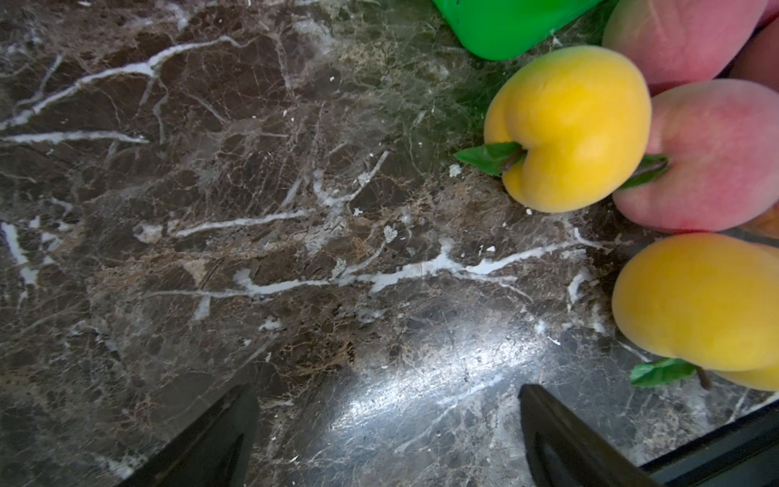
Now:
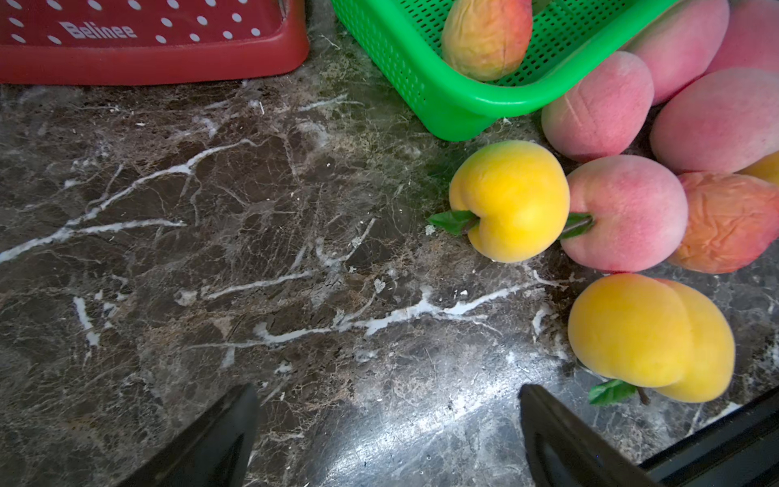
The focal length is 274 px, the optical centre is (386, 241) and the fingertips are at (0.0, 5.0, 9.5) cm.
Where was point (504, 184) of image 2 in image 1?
[574, 97]
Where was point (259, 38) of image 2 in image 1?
out of view
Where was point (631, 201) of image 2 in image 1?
[735, 135]
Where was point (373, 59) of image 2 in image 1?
out of view
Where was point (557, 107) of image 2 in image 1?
[633, 16]
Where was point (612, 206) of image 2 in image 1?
[703, 143]
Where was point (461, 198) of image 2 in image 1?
[505, 123]
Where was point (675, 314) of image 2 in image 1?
[774, 284]
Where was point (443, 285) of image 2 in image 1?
[467, 238]
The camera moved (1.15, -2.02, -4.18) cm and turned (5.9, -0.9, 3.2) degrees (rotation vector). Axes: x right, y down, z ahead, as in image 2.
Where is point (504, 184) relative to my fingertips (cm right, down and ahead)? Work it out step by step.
Same point in image 1: (574, 97)
Lens distortion: small
Without the rotation = (574, 97) rotated by (-5.9, 0.9, -3.2) degrees = (564, 120)
Disparity in y = 120 - 184 = -64 px
Pixels from centre = 120 - 241 = -121 px
Depth = (focal length * move down - pixels from centre * move ahead) / disparity = (274 * (-2.02) - (-121) * (-4.18)) / (-64) = (-553.48 - 505.78) / (-64) = -1059.26 / (-64) = 16.6 cm
Right of the camera ~ 7.1 cm
Down from the camera ~ -3.2 cm
From the fingertips = (right, down, depth) - fingertips = (7.1, -3.2, 16.6) - (0.0, 5.0, 9.5) = (7.1, -8.2, 7.1) cm
Between the fingers? no
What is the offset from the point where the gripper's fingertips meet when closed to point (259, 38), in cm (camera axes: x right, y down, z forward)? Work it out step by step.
Same point in image 1: out of view, so can't triangulate
Depth ~ 21.6 cm
Right of the camera ~ -10.0 cm
Down from the camera ~ -15.0 cm
From the fingertips = (right, down, depth) - fingertips = (-10.0, -15.0, 21.6) - (0.0, 5.0, 9.5) = (-10.0, -20.0, 12.1) cm
Between the fingers? no
